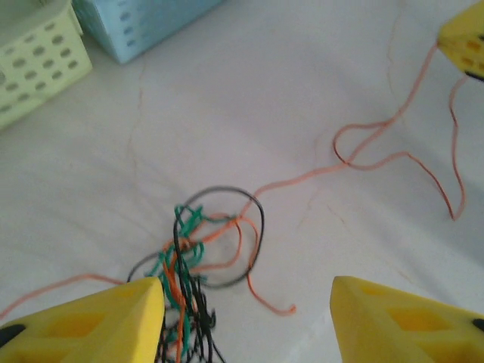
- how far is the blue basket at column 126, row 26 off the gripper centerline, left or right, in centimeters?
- Best guess: 9.0 centimeters to the left.
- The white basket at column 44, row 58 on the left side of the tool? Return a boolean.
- true
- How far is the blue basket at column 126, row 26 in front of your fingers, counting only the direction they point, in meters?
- It's 0.179 meters.
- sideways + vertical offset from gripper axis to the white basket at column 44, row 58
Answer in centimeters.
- The gripper should go 14.0 centimeters to the left and 6.0 centimeters up.
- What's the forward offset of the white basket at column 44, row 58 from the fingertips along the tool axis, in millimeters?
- It's 150 millimeters.
